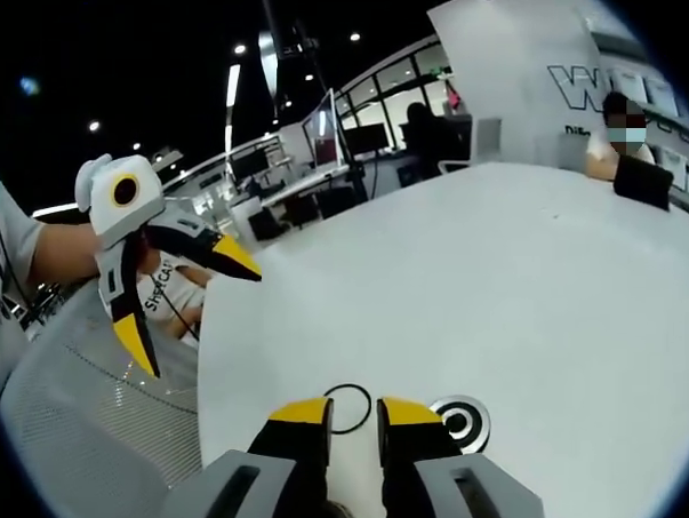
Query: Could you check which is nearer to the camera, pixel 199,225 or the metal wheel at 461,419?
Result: metal wheel at 461,419
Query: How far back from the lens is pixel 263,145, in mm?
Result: 4258
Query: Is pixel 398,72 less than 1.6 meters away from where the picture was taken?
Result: no
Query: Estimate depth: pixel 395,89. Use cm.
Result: 302.6
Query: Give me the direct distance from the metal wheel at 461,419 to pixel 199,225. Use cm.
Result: 24.7
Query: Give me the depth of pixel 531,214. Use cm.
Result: 34.1
